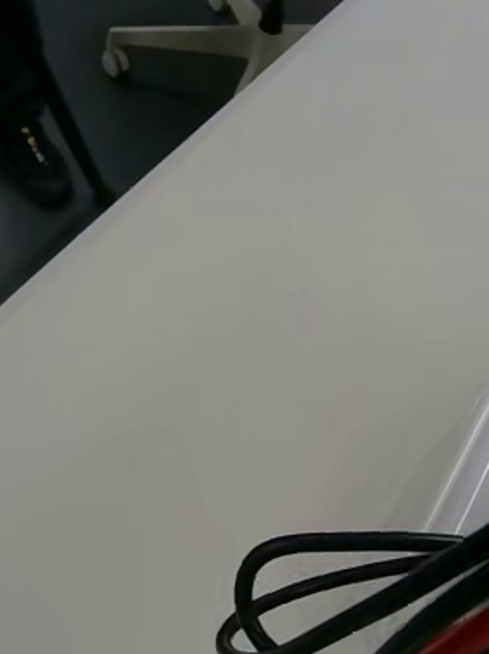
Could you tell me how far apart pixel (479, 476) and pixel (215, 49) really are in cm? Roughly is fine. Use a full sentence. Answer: distance from pixel (479, 476) to pixel (215, 49) is roughly 162 centimeters
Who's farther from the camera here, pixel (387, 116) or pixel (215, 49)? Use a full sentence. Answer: Of pixel (387, 116) and pixel (215, 49), the one farther from the camera is pixel (215, 49).
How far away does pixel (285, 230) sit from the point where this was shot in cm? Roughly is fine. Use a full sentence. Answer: The camera sees pixel (285, 230) at a depth of 47 centimeters.
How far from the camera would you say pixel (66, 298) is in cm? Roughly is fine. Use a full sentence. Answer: The z-distance from the camera to pixel (66, 298) is 40 centimeters.
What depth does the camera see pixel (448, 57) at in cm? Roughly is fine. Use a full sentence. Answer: The range from the camera to pixel (448, 57) is 61 centimeters.
